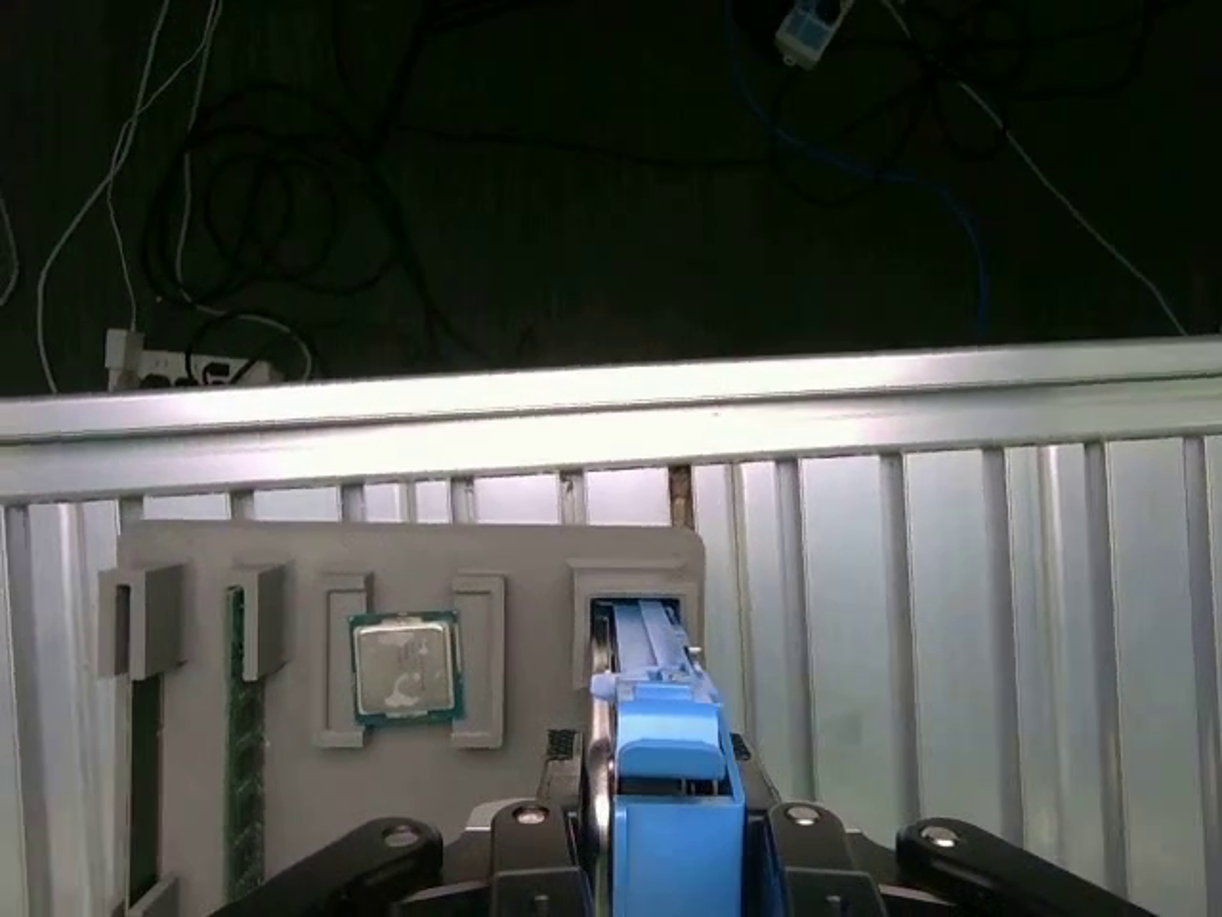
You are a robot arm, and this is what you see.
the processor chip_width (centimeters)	3.6
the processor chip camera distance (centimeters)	25.6
